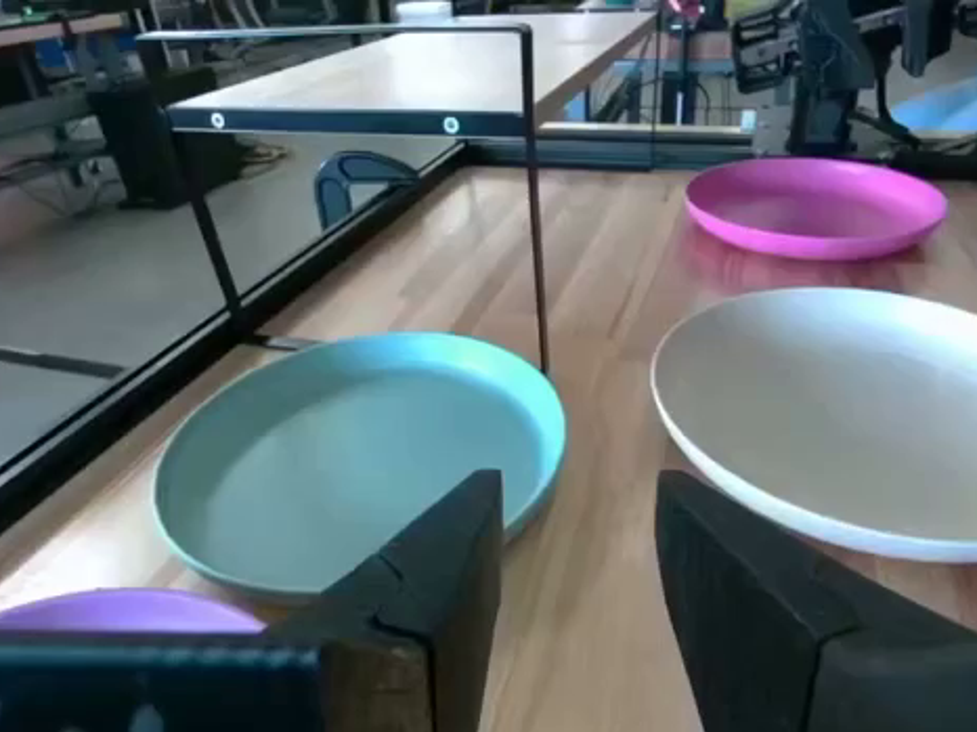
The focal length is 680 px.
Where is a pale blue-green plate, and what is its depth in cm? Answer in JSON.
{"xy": [323, 449], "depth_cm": 33.9}
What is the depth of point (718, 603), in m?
0.081
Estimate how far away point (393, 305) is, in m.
0.472
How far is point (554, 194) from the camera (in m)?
0.658
